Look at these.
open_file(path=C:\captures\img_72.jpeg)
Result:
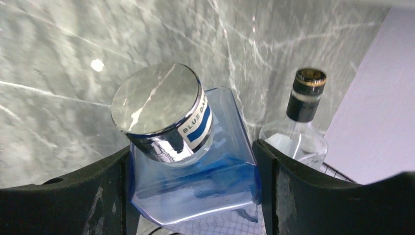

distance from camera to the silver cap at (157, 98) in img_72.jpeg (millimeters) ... 82
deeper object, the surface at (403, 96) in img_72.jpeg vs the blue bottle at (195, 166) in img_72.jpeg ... surface at (403, 96) in img_72.jpeg
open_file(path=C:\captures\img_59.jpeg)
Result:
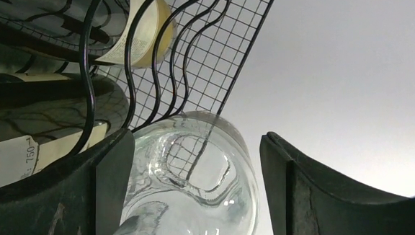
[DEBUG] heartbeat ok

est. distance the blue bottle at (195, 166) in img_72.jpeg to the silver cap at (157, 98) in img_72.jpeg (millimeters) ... 36
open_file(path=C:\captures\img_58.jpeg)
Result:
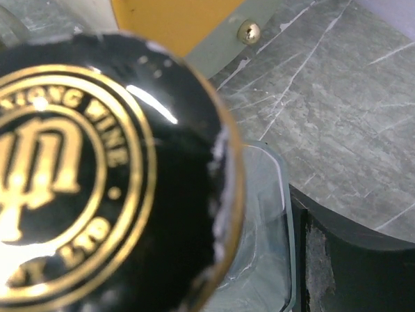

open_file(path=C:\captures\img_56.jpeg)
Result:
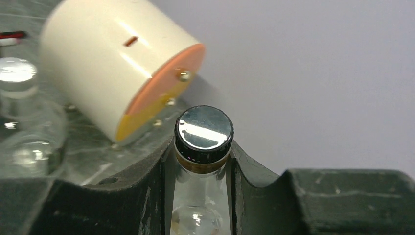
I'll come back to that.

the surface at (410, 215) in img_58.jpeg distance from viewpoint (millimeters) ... 285
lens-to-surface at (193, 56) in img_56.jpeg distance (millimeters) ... 359
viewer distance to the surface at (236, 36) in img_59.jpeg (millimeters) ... 485
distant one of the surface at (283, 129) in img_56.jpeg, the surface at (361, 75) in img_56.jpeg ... surface at (283, 129) in img_56.jpeg
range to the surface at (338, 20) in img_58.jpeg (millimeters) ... 355
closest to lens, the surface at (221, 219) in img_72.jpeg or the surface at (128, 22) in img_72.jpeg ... surface at (221, 219) in img_72.jpeg
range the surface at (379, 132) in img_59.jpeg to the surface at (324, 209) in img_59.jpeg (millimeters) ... 437
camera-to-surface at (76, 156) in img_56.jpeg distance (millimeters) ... 403
